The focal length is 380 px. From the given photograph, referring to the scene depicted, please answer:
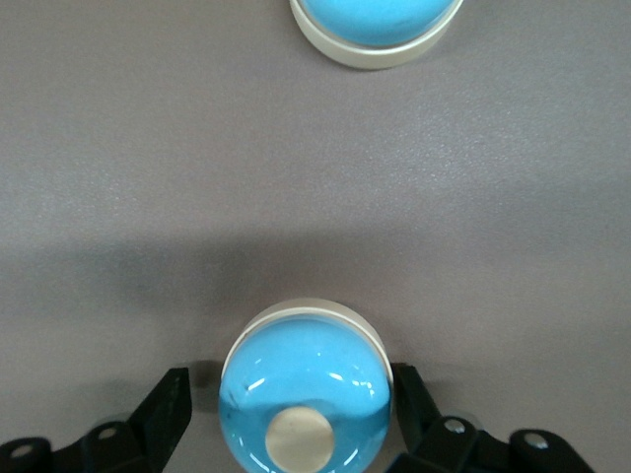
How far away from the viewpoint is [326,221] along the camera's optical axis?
0.14 metres

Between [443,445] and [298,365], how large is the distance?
0.04 metres

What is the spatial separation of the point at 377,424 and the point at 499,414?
59mm

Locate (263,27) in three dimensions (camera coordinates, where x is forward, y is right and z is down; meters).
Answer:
(0.140, -0.020, -0.078)

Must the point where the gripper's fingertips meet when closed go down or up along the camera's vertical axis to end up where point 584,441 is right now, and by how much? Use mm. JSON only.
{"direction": "down", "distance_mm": 19}

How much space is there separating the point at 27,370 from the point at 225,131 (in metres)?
0.12

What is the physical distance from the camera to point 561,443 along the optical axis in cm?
9.7

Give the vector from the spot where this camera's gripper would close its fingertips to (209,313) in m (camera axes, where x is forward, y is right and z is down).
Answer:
(-0.016, -0.031, -0.030)

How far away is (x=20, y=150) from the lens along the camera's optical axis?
14.7 centimetres

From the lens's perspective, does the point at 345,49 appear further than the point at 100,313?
No

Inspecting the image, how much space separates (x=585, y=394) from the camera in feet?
0.47

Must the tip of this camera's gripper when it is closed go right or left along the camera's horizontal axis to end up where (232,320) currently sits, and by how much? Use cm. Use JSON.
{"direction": "left", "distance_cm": 2.2}

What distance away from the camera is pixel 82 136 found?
0.477 ft

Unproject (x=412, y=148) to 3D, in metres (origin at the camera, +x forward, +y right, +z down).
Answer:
(0.141, 0.035, -0.033)

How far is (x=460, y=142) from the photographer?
140 millimetres

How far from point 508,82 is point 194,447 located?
0.18 metres

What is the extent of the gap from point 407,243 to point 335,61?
2.86 inches

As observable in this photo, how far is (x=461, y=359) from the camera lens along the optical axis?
0.14 m

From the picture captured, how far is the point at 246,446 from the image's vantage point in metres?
0.12

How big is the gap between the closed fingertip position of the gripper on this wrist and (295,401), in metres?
0.05

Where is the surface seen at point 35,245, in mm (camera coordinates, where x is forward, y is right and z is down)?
(149, -111, 3)

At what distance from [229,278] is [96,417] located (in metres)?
0.08

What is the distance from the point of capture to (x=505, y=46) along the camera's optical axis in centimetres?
13.7
